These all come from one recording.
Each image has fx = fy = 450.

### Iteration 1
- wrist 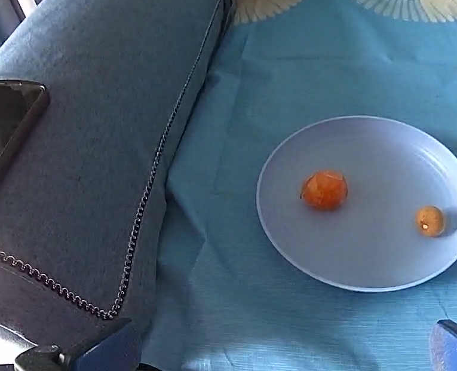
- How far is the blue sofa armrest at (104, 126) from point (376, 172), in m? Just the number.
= 0.252

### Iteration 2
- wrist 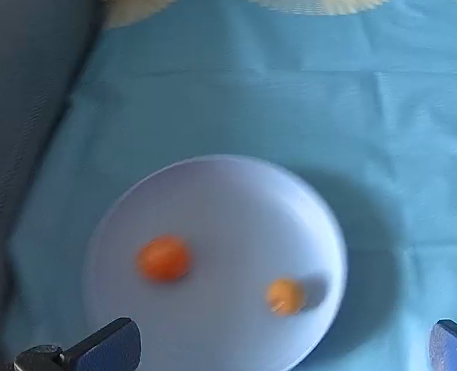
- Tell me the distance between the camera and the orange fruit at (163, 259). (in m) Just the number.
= 0.328
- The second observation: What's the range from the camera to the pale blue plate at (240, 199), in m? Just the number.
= 0.372

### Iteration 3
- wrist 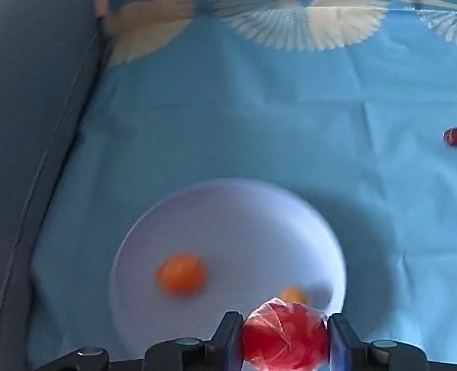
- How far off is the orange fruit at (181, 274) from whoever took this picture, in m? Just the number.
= 0.362
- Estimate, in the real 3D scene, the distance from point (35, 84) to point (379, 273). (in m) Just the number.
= 0.402
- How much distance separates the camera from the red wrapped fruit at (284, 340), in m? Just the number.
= 0.127
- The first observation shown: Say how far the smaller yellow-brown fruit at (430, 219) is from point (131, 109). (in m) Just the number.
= 0.277
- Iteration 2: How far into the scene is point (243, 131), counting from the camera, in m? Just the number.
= 0.432
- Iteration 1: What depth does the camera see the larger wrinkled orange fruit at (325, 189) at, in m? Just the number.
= 0.382
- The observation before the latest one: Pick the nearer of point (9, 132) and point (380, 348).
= point (380, 348)
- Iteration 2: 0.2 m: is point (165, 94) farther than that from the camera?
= Yep.
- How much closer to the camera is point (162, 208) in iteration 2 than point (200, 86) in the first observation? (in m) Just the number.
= 0.176
